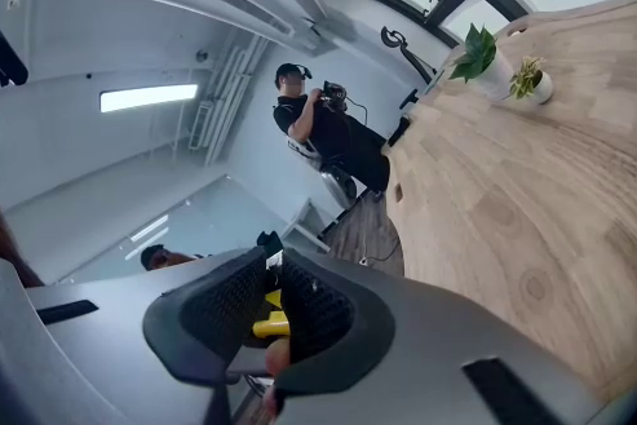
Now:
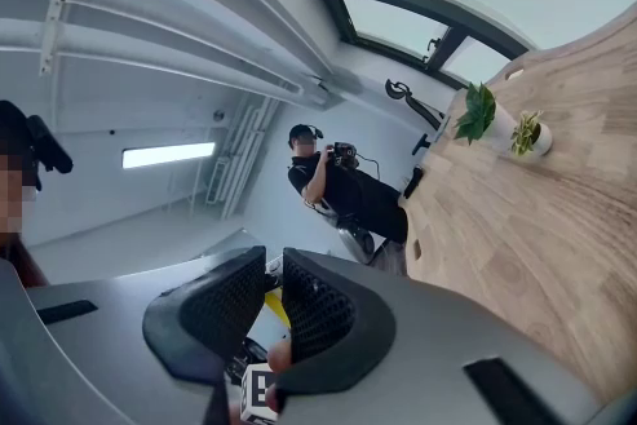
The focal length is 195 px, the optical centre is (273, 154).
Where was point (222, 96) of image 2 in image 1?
[207, 35]
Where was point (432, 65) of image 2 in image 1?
[431, 19]
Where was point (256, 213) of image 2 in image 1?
[240, 159]
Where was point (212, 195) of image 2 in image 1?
[195, 141]
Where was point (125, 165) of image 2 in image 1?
[103, 109]
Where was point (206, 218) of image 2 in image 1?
[188, 165]
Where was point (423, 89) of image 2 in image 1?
[419, 42]
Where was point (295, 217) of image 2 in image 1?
[279, 165]
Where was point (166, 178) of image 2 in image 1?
[147, 124]
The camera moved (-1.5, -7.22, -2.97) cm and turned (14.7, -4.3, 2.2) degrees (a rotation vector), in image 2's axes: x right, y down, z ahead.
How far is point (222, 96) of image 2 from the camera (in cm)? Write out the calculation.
In image 1: (207, 35)
Lens distortion: too large to triangulate
Depth by eye ≈ 298.7 cm
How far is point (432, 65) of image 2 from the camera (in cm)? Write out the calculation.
In image 1: (431, 19)
Lens distortion: too large to triangulate
Depth by eye ≈ 131.2 cm
